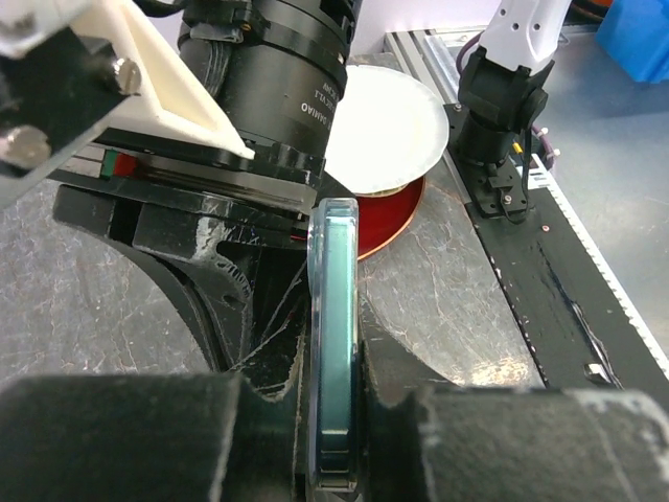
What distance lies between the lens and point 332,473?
8.9cm

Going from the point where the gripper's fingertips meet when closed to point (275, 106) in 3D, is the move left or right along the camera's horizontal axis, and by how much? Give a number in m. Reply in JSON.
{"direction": "left", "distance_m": 0.018}

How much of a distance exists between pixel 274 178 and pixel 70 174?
0.053 m

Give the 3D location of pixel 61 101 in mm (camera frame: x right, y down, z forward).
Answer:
(-41, -22, 60)

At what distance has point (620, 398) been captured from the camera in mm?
34

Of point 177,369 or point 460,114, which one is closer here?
point 177,369

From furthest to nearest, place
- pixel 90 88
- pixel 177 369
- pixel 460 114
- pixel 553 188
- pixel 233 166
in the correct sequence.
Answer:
pixel 460 114 > pixel 553 188 > pixel 177 369 > pixel 233 166 > pixel 90 88

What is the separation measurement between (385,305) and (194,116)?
1.143 feet

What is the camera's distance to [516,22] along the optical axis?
37.0 centimetres

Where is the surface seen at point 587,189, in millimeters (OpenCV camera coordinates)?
(313, -79, 514)

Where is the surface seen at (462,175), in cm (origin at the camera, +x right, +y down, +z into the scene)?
(15.3, -9.7, 51.2)

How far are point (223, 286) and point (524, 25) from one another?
38.3 centimetres

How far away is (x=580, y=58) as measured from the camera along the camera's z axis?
0.675 metres

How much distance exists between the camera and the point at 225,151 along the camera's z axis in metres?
0.095

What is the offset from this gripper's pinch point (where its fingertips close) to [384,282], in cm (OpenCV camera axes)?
(4.7, 1.3, 28.1)

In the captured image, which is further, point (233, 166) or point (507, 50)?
point (507, 50)

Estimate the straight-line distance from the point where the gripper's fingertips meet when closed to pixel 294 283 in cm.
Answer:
2.6

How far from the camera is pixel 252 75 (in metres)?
0.120

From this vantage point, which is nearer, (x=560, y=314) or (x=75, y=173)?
(x=75, y=173)

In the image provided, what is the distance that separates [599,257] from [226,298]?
46.0 cm

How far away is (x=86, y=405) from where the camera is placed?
0.112ft

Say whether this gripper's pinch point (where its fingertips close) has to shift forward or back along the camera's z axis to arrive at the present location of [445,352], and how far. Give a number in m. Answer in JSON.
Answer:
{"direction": "forward", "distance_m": 0.241}

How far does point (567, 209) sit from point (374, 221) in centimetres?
24.1

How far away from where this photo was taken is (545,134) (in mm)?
551

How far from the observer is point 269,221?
4.78 inches

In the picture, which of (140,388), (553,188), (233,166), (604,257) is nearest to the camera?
(140,388)

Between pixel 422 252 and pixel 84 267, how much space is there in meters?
0.361
